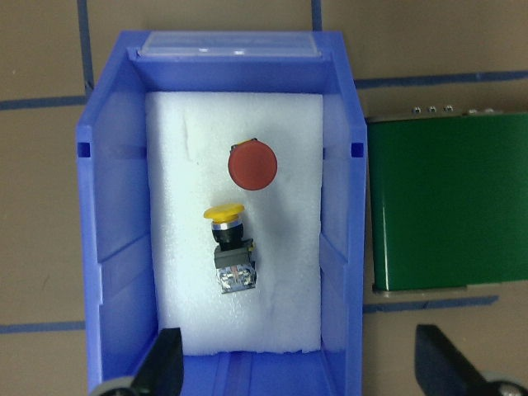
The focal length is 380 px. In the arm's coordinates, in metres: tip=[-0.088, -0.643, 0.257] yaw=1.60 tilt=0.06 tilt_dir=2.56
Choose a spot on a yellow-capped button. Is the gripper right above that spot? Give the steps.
Yellow-capped button: pixel (223, 214)
Going straight down, the gripper lands at: (273, 242)
Offset right in the picture ~ -0.045 m
Offset up in the picture ~ 0.033 m
Picture right, in the arm's axes = (cos(yaw), sin(yaw)) = (cos(1.60), sin(1.60)) = (-0.029, 1.000)
Picture up, in the arm's axes = (-sin(yaw), cos(yaw)) = (-1.000, -0.029)
Move = offset right * picture right + offset up * picture up = -0.045 * (-0.029, 1.000) + 0.033 * (-1.000, -0.029) = (-0.032, -0.046) m
Goal = tip + move = (-0.088, -0.643) + (-0.032, -0.046) = (-0.120, -0.689) m
Length of the move = sqrt((-0.032)**2 + (-0.046)**2) = 0.056 m
Lined up (within 0.02 m)? 0.056 >= 0.02, so no
